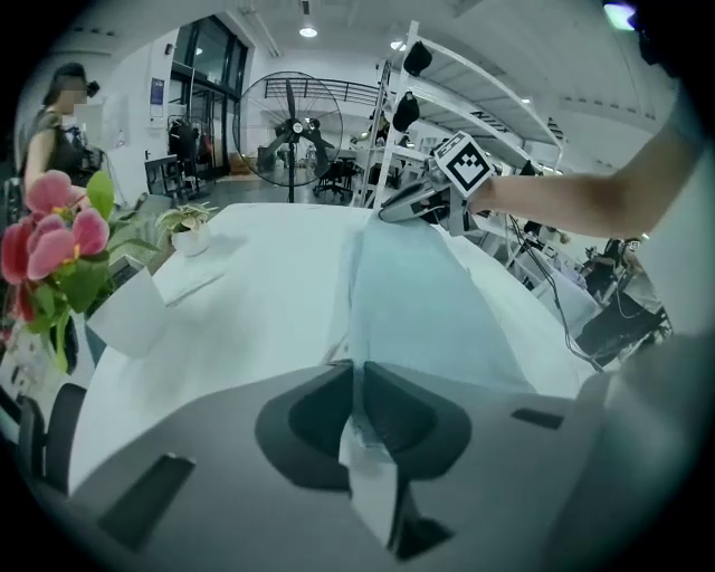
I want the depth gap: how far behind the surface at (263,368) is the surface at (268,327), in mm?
The distance from the camera to the surface at (268,327) minus the distance to the surface at (263,368) comes out to 29 mm.
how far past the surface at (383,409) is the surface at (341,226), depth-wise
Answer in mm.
Along the optical axis, the surface at (341,226) is offset behind the surface at (383,409) by 274 mm.
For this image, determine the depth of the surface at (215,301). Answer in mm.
The depth of the surface at (215,301) is 151 mm.
